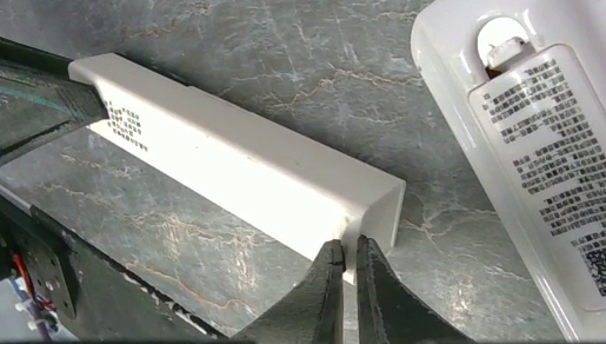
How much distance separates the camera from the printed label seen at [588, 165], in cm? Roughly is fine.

approximately 10 centimeters

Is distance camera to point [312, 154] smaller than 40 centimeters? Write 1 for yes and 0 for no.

1

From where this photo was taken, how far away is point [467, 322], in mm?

approximately 160 millimeters

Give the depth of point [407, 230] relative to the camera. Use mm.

approximately 163 millimeters

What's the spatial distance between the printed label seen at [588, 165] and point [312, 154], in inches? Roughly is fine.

approximately 3 inches

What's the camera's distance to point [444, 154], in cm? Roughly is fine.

approximately 14 centimeters

